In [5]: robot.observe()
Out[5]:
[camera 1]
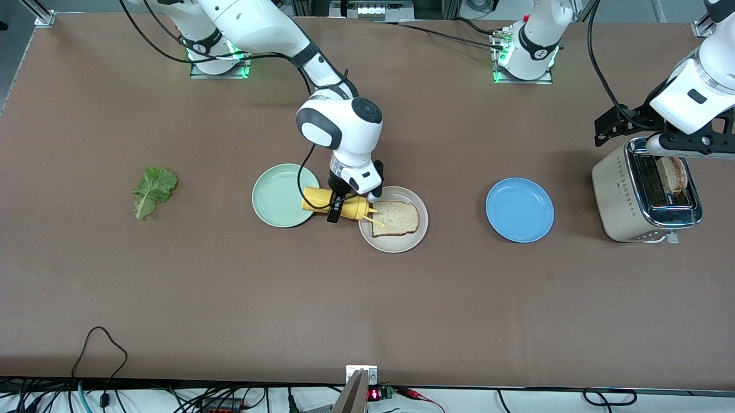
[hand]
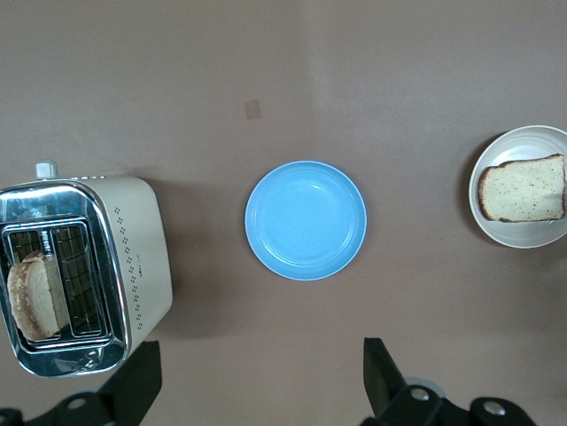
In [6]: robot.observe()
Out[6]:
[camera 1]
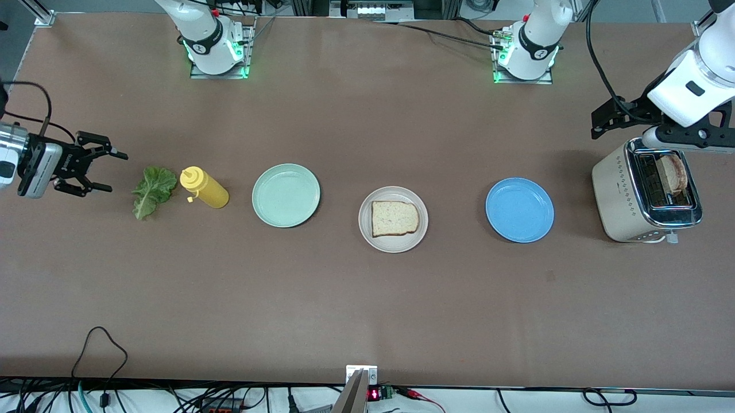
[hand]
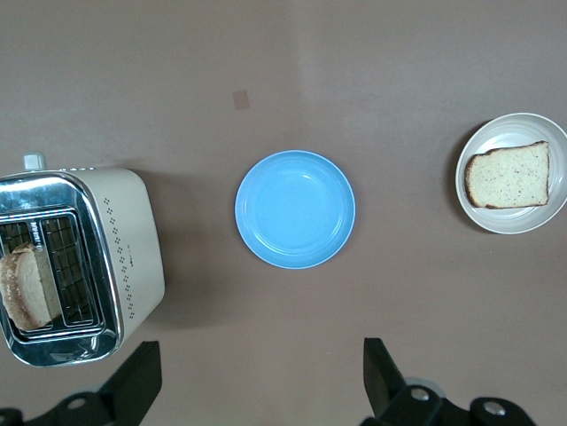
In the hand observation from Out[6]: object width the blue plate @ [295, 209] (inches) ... 7.9
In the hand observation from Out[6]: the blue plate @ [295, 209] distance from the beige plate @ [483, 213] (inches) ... 12.6
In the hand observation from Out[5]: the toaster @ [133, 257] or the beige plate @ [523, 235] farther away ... beige plate
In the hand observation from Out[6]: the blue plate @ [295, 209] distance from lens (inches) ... 23.0
